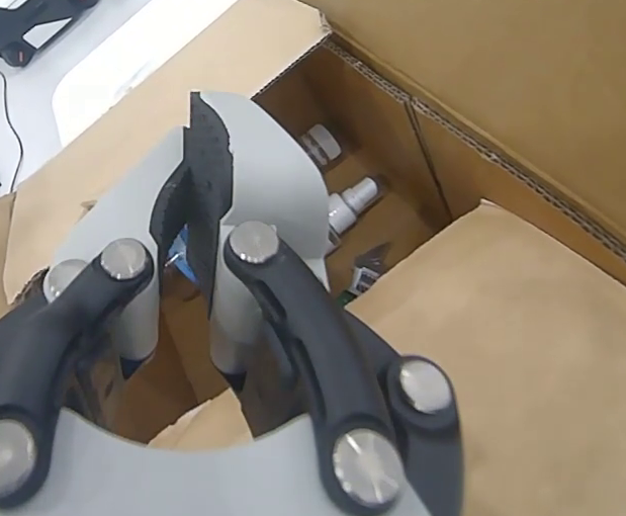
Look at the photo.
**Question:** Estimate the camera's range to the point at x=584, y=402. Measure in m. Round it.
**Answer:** 0.17 metres

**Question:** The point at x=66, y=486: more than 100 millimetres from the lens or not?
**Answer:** nope

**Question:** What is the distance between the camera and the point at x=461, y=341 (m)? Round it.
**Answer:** 0.20 metres

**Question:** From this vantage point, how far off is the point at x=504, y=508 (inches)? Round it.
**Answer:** 7 inches

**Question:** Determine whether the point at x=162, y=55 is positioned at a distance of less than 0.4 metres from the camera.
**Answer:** nope

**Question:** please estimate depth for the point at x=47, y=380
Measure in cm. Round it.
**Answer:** 6 centimetres

